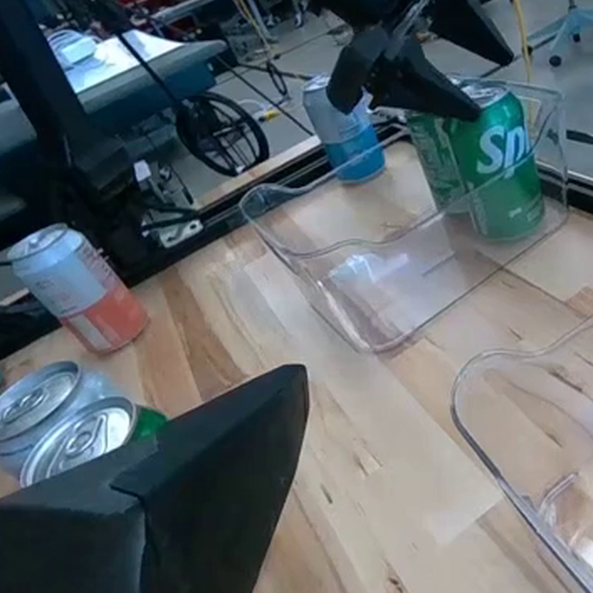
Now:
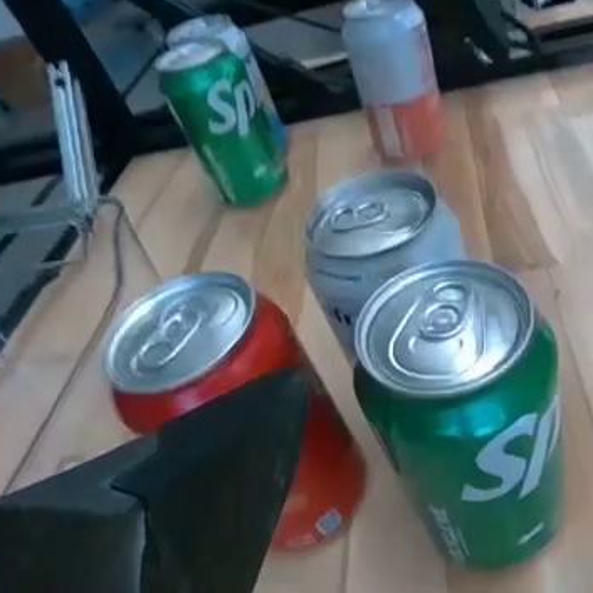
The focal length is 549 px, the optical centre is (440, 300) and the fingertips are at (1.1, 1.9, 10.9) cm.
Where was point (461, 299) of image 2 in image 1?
[93, 425]
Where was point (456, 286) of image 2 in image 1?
[91, 419]
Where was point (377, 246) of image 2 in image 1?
[38, 419]
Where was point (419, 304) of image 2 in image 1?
[66, 441]
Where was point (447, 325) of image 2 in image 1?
[84, 443]
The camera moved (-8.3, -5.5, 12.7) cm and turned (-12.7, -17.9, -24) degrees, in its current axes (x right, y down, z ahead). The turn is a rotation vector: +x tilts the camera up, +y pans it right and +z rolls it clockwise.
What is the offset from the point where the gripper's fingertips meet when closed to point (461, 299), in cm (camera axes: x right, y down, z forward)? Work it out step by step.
Match in image 1: (93, 425)
Lens distortion: small
Corrected for the turn = (93, 425) rotated by (12.7, 17.9, 24) degrees = (302, 197)
Parallax in x = 302 - 461 = -159 px
Pixels from centre = 302 - 440 = -138 px
Depth = (focal length * move right - pixels from centre * move ahead) / parallax = (549 * (-8.3) - (-138) * 12.7) / (-159) = (-4556.7 - (-1752.6)) / (-159) = -2804.1 / (-159) = 17.6 cm
Right of the camera = (x - centre x) * depth / focal length = (461 - 440) * 17.6 / 549 = 0.7 cm
Down from the camera = (y - centre y) * depth / focal length = (299 - 300) * 17.6 / 549 = 0.0 cm
Offset = (right, down, depth) - fingertips = (0.7, 0.0, 17.6) - (1.1, 1.9, 10.9) = (-0.4, -1.9, 6.7) cm
If I closed now, would that point be between the fingertips? no
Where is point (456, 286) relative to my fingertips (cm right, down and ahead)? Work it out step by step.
Match in image 1: (91, 419)
Lens distortion: small
Corrected for the turn = (91, 419) rotated by (12.7, 17.9, 24) degrees = (302, 191)
Parallax in x = 302 - 456 = -154 px
Pixels from centre = 302 - 440 = -138 px
Depth = (focal length * move right - pixels from centre * move ahead) / parallax = (549 * (-8.3) - (-138) * 12.7) / (-154) = (-4556.7 - (-1752.6)) / (-154) = -2804.1 / (-154) = 18.2 cm
Right of the camera = (x - centre x) * depth / focal length = (456 - 440) * 18.2 / 549 = 0.5 cm
Down from the camera = (y - centre y) * depth / focal length = (286 - 300) * 18.2 / 549 = -0.5 cm
Offset = (right, down, depth) - fingertips = (0.5, -0.5, 18.2) - (1.1, 1.9, 10.9) = (-0.6, -2.4, 7.3) cm
If I closed now, would that point be between the fingertips? no
